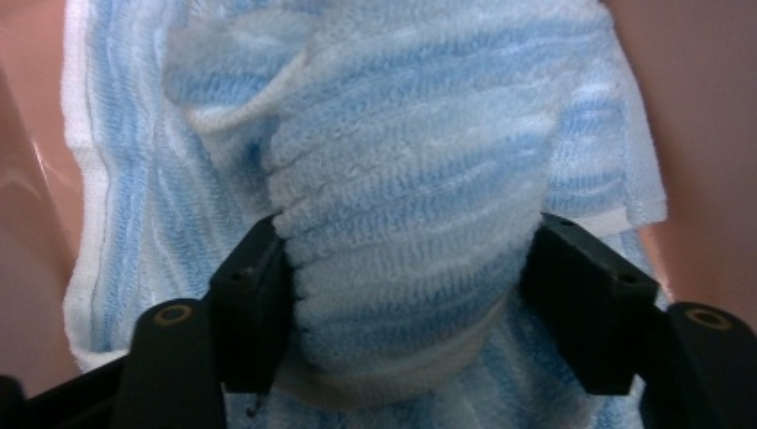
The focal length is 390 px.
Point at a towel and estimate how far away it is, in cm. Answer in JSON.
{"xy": [411, 152], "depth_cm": 7.4}
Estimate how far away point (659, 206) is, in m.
0.100
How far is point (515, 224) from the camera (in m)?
0.082
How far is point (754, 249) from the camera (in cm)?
10.9
